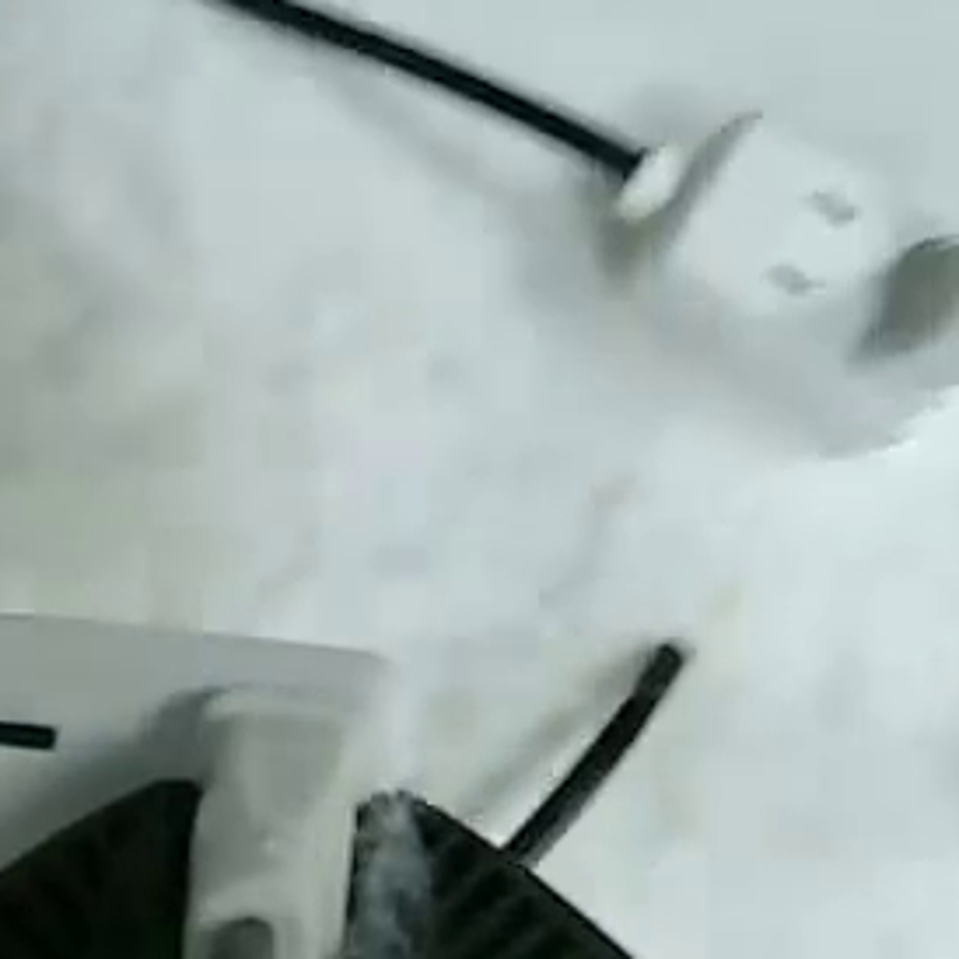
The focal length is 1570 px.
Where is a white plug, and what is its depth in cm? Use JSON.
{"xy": [855, 313], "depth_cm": 21.9}
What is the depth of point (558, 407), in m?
0.234
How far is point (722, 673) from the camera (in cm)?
23.0
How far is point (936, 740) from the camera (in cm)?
23.3
